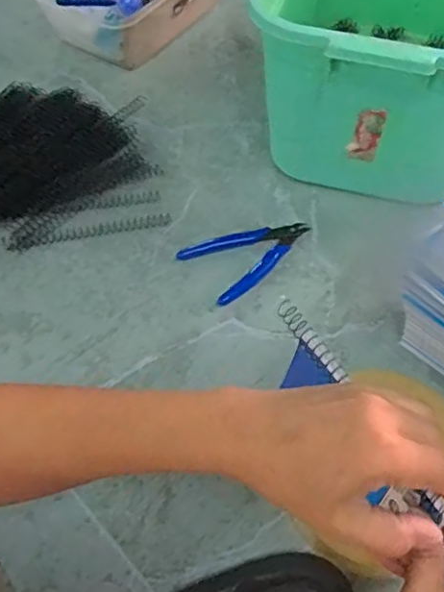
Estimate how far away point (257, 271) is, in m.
0.543
